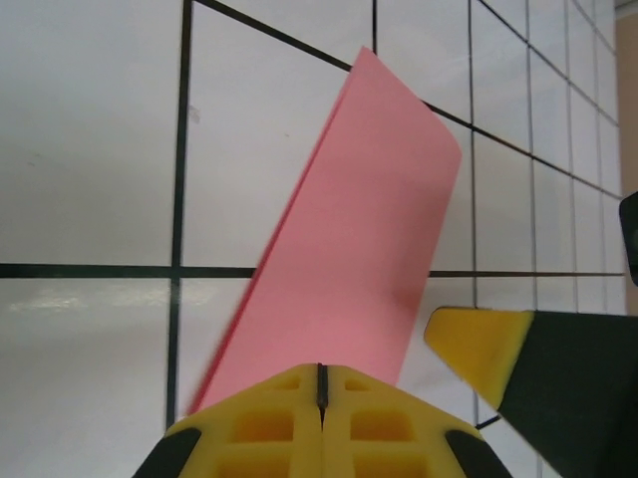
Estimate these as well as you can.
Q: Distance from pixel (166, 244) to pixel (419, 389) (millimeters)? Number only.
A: 159
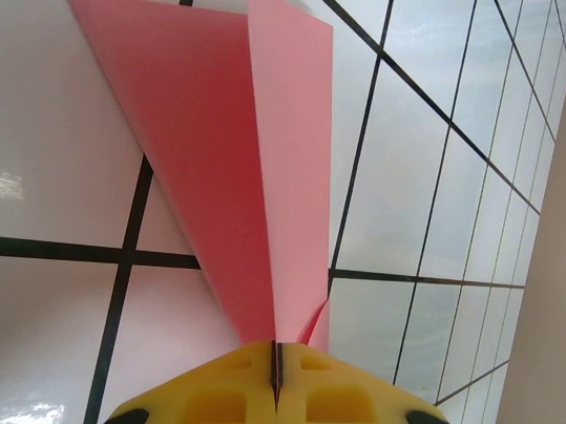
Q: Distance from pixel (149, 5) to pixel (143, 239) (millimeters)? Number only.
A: 58
